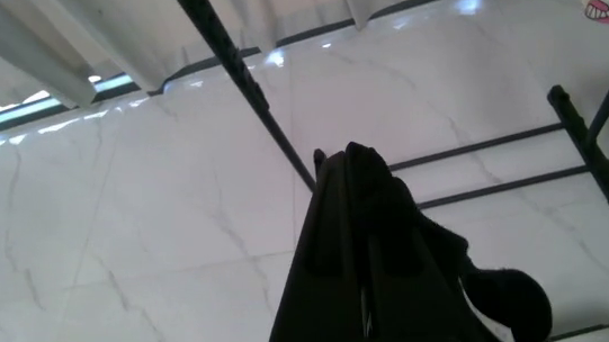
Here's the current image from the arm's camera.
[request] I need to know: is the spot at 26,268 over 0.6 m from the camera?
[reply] yes
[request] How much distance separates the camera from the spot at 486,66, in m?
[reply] 1.163 m
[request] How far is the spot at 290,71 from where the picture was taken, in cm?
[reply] 145.5 cm
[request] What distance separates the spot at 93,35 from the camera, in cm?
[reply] 138.2 cm
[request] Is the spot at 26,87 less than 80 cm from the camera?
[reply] no
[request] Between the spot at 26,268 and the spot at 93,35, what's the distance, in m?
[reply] 0.896 m
